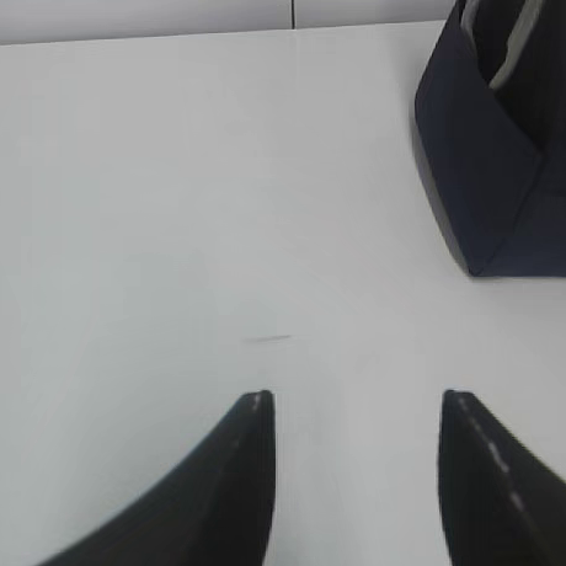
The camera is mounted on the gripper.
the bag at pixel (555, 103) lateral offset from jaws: right by 4.9 inches
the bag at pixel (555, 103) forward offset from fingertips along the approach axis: 10.8 inches
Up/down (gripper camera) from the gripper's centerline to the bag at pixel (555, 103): up
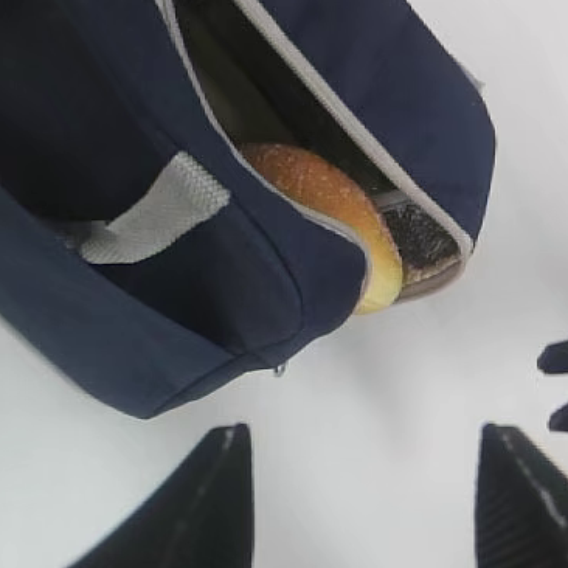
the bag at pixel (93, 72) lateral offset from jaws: left by 3.2 inches
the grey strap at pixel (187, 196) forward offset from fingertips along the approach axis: 5.3 inches
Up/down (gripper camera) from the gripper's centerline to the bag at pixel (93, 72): up
